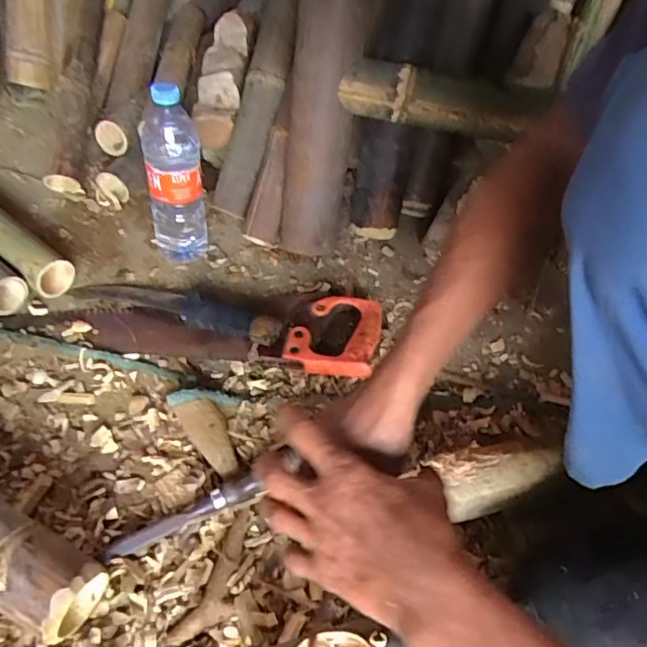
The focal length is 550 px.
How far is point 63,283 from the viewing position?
2.370ft

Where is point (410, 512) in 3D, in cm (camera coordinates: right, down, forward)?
(5.4, 11.8, 34.5)

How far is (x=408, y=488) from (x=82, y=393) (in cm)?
42.3

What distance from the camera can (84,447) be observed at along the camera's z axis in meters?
0.59

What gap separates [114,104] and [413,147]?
0.51 metres

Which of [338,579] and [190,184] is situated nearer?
[338,579]

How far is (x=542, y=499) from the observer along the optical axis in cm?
56.9

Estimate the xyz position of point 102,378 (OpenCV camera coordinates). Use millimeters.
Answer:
(-257, 63, 642)

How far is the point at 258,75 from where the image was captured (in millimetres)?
768

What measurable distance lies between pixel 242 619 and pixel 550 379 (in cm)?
44.0

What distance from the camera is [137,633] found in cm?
46.9

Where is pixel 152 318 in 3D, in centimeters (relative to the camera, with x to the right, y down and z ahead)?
(-21.4, -0.7, 69.4)

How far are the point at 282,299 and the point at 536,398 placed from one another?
33.7cm

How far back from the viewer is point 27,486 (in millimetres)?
555

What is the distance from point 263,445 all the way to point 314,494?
0.729ft

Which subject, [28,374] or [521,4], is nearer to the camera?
[28,374]

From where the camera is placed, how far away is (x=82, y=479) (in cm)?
56.5

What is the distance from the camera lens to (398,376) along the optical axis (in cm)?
41.3

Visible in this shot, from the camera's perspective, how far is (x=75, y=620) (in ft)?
1.56

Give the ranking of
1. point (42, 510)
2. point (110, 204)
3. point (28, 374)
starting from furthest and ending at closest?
1. point (110, 204)
2. point (28, 374)
3. point (42, 510)

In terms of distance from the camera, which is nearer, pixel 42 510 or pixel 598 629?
pixel 598 629

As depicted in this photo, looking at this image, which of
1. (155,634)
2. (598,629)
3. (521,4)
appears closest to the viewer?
(598,629)

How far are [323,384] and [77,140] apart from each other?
55.0 cm
